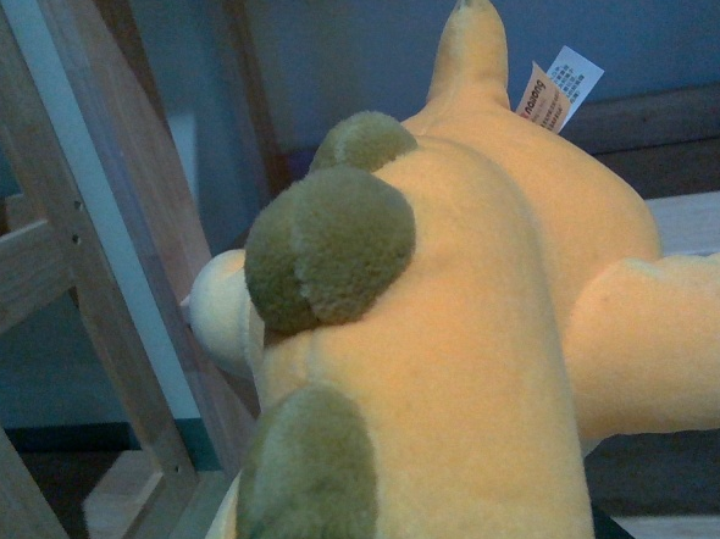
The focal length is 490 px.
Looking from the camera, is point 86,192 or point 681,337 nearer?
point 681,337

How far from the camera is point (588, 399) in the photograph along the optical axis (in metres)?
0.106

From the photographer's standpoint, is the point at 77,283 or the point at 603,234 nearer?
the point at 603,234

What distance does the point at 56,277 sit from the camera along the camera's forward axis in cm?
60.4

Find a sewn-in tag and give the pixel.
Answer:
[554,95]

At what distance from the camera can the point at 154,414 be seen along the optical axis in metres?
0.759

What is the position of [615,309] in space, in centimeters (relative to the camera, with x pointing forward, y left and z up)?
(10.5, -5.7, -0.9)

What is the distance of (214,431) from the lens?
40.4 centimetres

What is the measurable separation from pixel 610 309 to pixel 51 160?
0.677 m

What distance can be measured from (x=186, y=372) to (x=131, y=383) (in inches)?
15.66

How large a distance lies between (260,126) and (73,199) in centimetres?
27.1

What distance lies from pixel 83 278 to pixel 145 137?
38.7cm

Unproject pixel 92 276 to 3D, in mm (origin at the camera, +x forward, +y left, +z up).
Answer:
(657, 360, -9)

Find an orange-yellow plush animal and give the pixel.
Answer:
[469, 346]

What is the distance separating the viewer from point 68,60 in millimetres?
296

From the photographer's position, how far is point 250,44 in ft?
1.860

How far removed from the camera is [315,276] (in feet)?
0.190

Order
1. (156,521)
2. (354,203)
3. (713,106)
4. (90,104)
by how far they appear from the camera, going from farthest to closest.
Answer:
(156,521), (713,106), (90,104), (354,203)

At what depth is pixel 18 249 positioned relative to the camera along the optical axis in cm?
55.8
